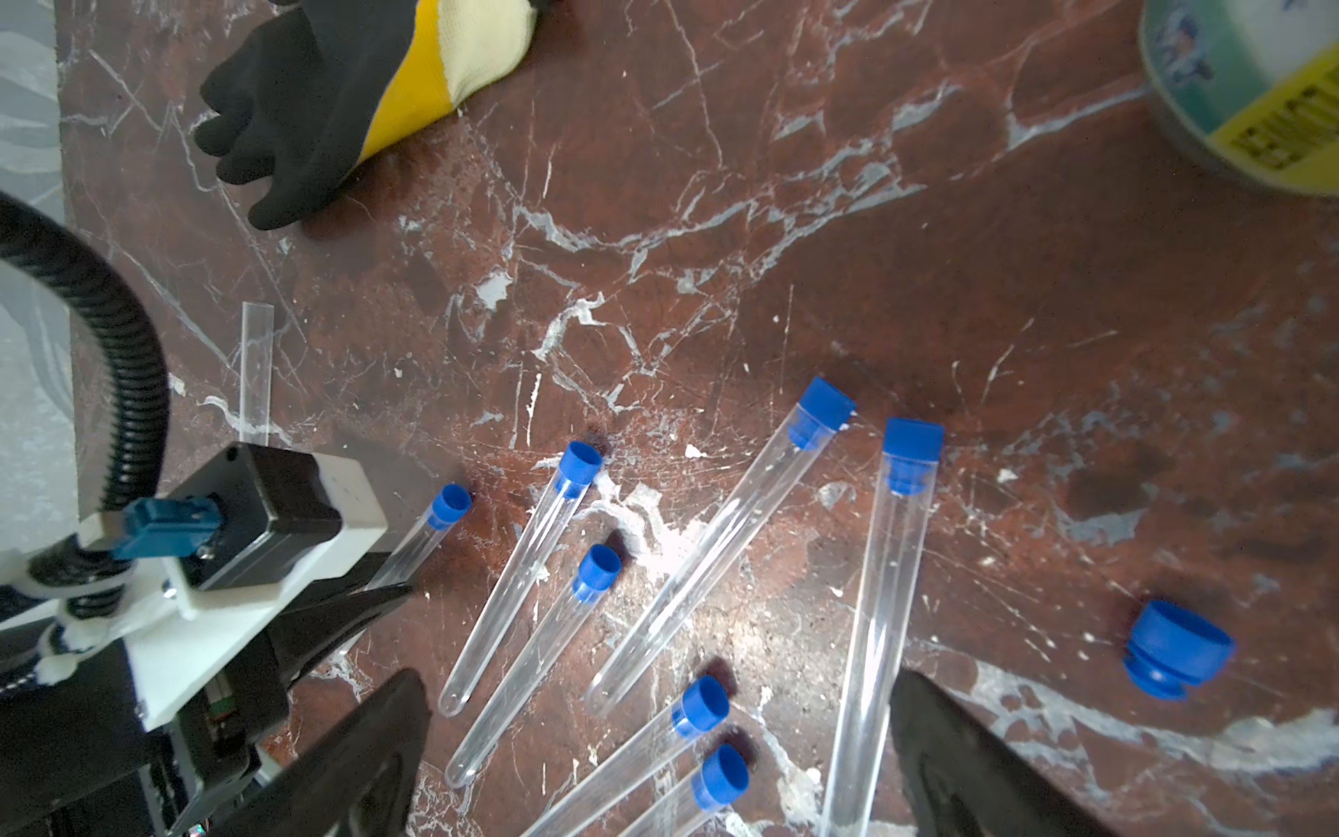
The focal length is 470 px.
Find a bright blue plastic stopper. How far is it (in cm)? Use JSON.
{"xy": [825, 405], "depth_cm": 14.7}
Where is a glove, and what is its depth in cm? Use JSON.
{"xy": [341, 74], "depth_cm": 22.7}
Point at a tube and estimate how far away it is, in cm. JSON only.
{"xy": [913, 440], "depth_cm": 13.8}
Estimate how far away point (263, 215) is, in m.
0.261
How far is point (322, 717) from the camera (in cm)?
31.2
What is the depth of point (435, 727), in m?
0.262
